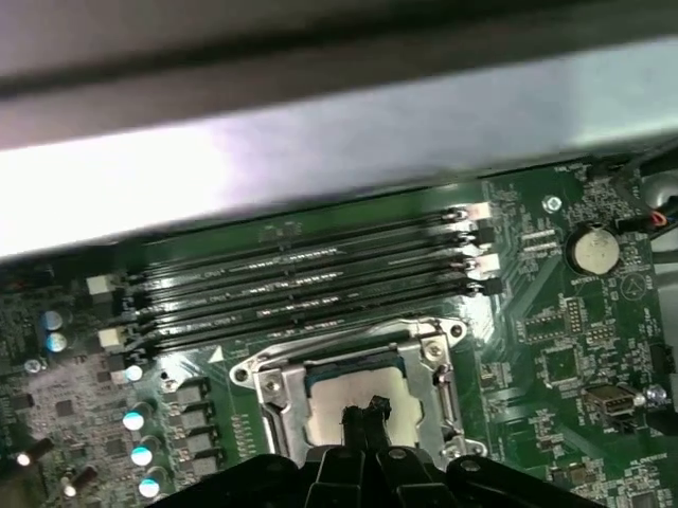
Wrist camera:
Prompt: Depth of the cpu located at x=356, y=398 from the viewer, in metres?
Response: about 0.176 metres

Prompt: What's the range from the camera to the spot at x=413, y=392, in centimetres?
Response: about 17.9 centimetres

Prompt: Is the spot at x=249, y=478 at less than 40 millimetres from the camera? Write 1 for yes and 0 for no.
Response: 0

